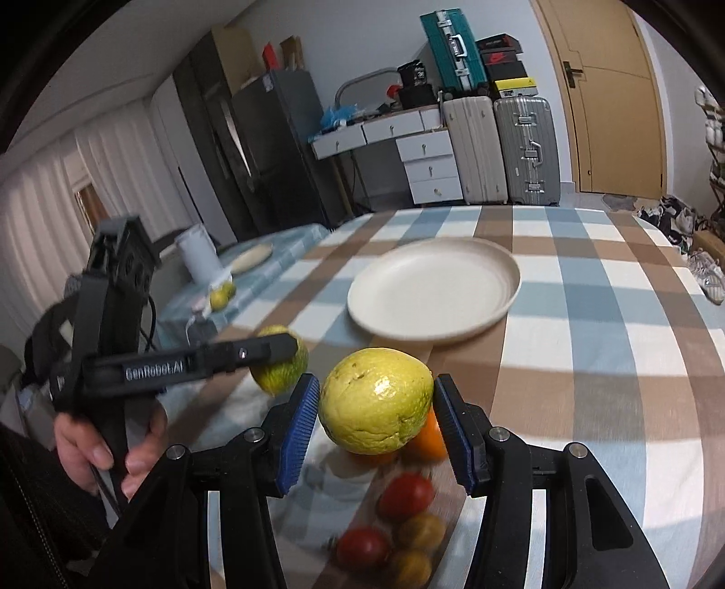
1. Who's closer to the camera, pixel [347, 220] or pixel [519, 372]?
pixel [519, 372]
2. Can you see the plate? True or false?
true
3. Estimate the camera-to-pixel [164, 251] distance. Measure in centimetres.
approx. 109.3 cm
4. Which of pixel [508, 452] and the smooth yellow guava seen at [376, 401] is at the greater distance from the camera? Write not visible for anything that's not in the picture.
the smooth yellow guava seen at [376, 401]
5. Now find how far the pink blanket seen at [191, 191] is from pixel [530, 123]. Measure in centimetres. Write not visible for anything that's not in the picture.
not visible
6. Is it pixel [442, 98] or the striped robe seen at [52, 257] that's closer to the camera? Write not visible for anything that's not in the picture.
not visible
